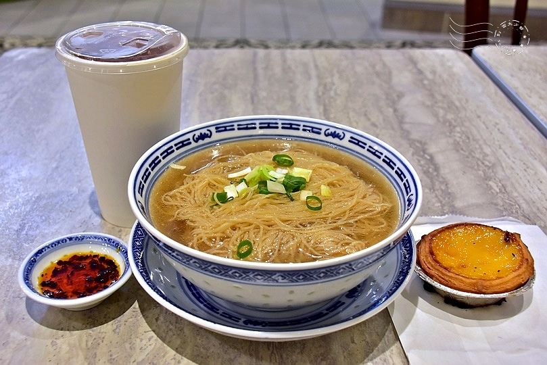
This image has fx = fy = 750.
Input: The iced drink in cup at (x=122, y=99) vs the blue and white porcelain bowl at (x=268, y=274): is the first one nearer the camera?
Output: no
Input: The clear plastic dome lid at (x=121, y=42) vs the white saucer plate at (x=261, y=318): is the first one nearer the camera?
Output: no
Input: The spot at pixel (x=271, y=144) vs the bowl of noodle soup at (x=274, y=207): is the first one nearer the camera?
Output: no
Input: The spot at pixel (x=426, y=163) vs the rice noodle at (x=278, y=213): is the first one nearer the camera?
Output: no
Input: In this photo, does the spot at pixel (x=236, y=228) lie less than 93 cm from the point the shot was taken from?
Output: yes
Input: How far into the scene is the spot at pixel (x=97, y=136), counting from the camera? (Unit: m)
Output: 0.538
